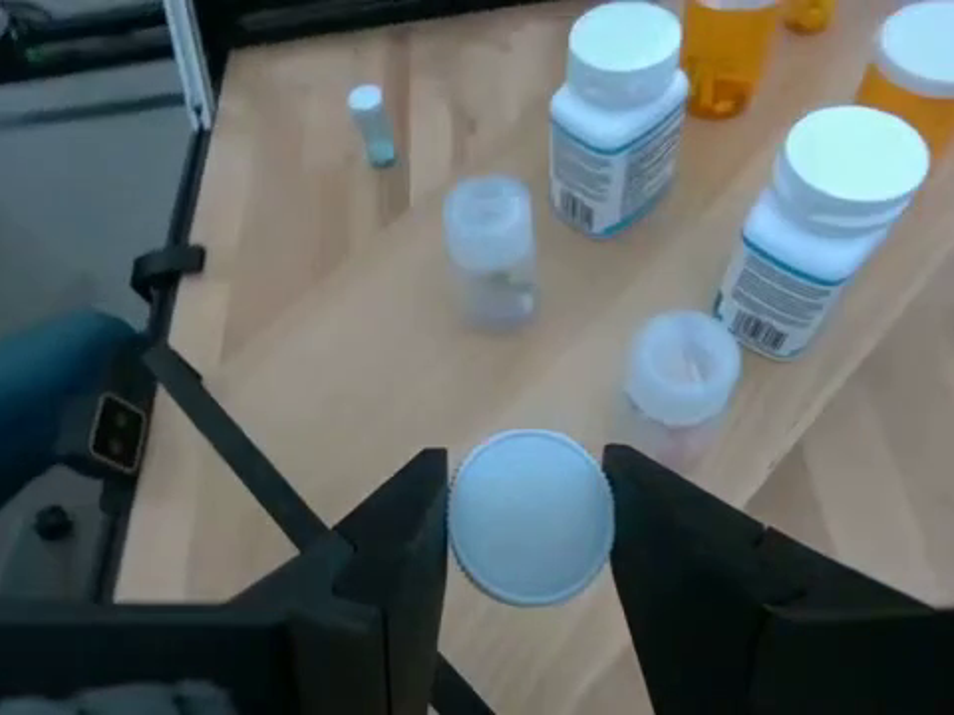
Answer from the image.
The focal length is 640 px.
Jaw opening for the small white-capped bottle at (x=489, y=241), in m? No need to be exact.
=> 0.03 meters
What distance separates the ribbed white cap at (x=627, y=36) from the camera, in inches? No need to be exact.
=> 9 inches
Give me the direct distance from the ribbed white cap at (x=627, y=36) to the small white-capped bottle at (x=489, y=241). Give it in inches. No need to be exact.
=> 3 inches
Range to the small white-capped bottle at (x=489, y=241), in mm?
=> 218 millimeters
